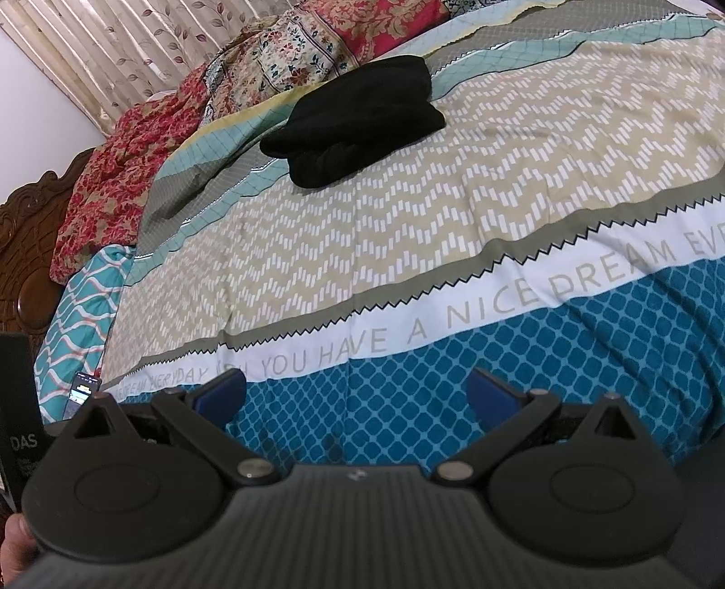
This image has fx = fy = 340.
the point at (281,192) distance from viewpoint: 467 millimetres
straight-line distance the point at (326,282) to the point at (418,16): 592 millimetres
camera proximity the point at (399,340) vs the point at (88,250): The point at (399,340)
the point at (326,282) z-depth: 315 millimetres
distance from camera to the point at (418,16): 500 millimetres
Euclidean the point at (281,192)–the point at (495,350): 385 millimetres
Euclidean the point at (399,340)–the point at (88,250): 1026 millimetres
